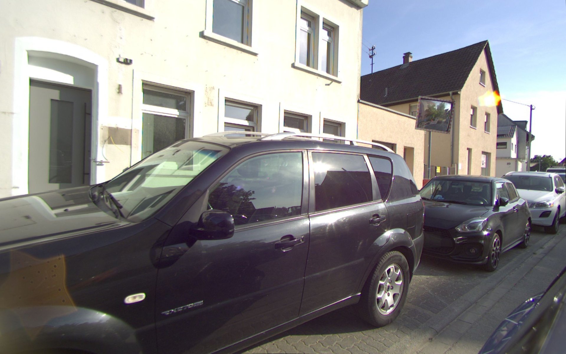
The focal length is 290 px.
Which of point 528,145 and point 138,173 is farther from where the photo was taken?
point 528,145

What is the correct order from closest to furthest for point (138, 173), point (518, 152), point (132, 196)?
point (132, 196) → point (138, 173) → point (518, 152)

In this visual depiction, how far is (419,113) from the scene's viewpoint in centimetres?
827

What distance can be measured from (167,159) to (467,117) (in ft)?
66.0

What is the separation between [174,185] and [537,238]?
8784mm

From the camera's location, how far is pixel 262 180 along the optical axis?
6.57ft

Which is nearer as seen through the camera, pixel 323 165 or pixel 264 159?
pixel 264 159

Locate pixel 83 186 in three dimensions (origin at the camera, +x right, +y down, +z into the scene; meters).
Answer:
(-1.62, 0.10, 2.42)

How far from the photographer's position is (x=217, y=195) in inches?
133

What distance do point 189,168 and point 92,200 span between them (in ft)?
2.29

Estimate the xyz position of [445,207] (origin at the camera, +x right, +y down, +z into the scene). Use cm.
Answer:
(278, 55, 490)

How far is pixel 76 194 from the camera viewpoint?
6.84 ft

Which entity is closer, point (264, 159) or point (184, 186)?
point (184, 186)

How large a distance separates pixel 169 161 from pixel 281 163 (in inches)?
33.9

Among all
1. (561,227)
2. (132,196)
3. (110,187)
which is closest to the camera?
(132,196)

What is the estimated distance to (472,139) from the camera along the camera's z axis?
1851cm

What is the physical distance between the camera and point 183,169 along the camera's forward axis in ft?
6.41

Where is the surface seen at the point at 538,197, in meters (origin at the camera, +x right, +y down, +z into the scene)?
(7.00, 0.61, 7.89)

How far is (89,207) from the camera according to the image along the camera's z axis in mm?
1868

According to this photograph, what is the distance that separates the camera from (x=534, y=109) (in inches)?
1408

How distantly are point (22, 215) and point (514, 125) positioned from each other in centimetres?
4280

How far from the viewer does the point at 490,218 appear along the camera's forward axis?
4650 millimetres

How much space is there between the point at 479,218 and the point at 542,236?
4.59m
